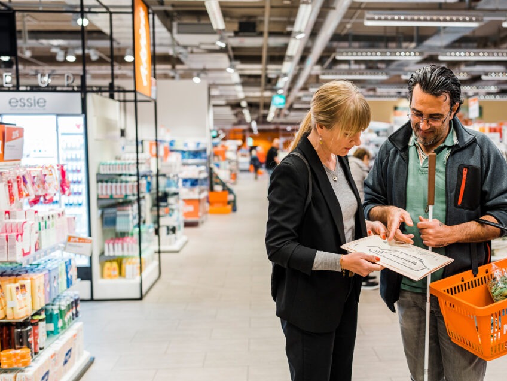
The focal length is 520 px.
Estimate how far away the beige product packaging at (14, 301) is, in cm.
310.6
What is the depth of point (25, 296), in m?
3.197
